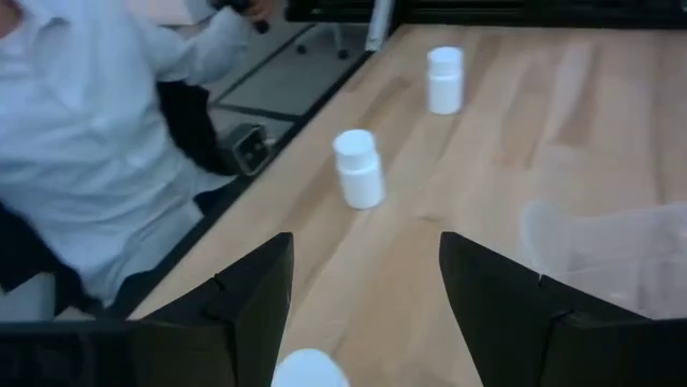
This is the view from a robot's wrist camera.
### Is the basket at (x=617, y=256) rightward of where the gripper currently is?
yes

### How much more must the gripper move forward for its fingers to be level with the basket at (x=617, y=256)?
about 0.138 m

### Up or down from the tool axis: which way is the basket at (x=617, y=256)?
down

